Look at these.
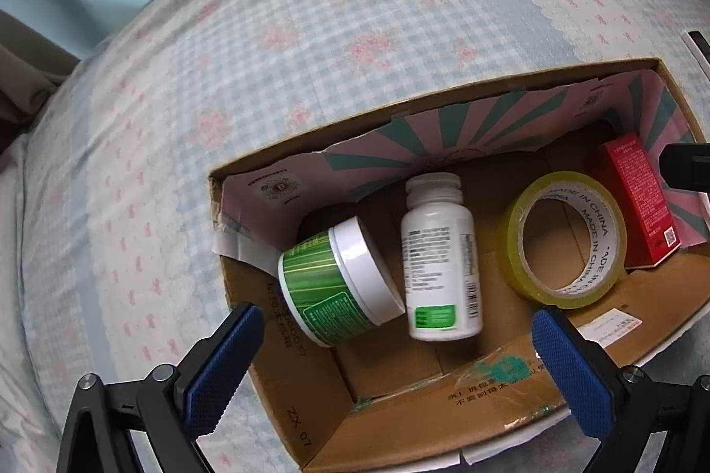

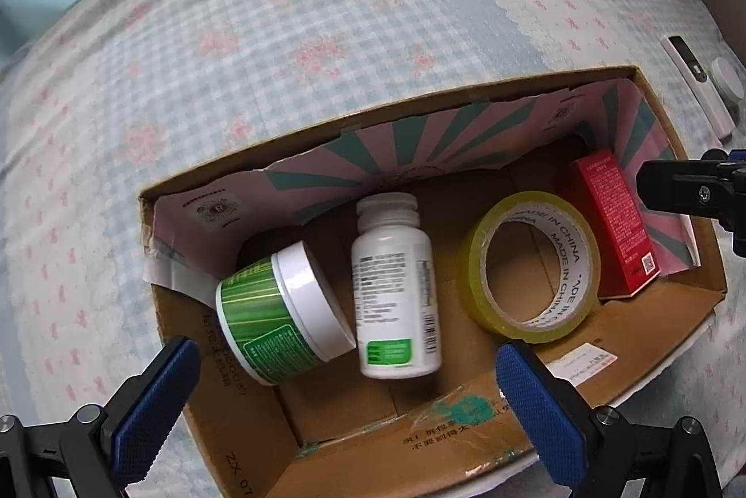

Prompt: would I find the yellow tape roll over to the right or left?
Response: Right

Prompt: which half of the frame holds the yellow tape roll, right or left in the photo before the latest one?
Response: Right

